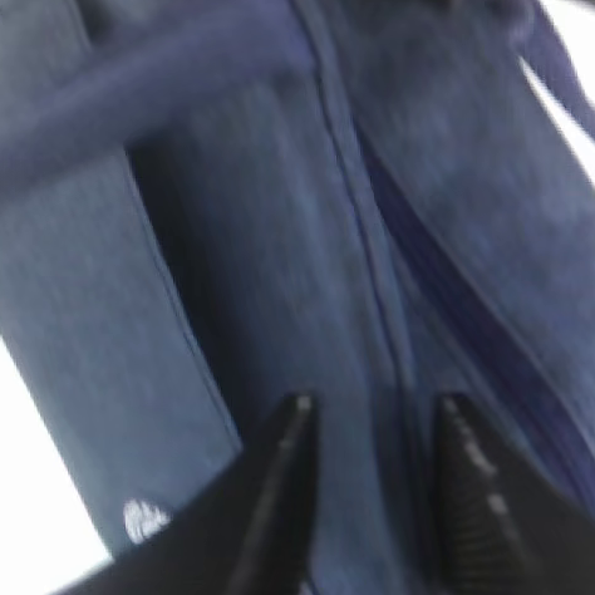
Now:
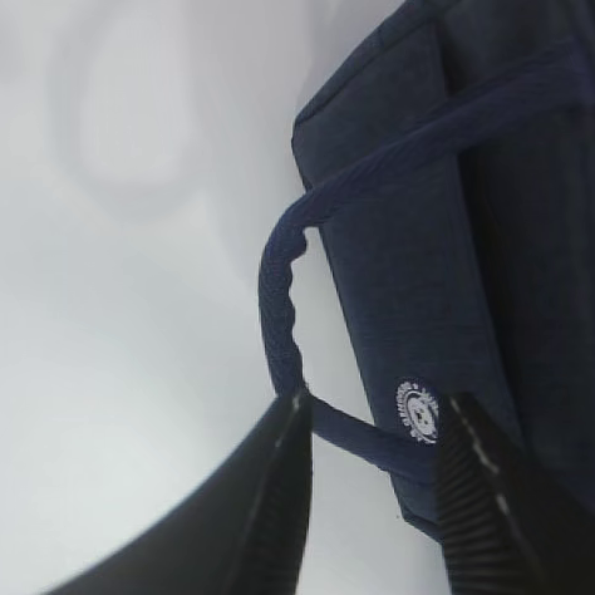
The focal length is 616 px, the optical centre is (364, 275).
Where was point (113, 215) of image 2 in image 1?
out of view
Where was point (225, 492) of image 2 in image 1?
on the gripper
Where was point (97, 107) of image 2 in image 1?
out of view
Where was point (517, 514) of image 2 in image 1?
on the gripper
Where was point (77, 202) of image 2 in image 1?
out of view
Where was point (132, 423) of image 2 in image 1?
out of view
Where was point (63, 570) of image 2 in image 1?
out of view
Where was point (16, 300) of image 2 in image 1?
out of view
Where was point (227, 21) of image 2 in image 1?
out of view
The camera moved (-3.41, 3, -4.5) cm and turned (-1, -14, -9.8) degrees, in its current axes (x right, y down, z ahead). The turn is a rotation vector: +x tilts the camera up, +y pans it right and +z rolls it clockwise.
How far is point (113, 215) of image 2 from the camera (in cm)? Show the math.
Same point in image 1: out of view, so can't triangulate
Depth ≈ 32.0 cm
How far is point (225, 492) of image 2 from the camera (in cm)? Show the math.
Same point in image 1: it moves with the camera, so can't triangulate
Depth ≈ 8.1 cm
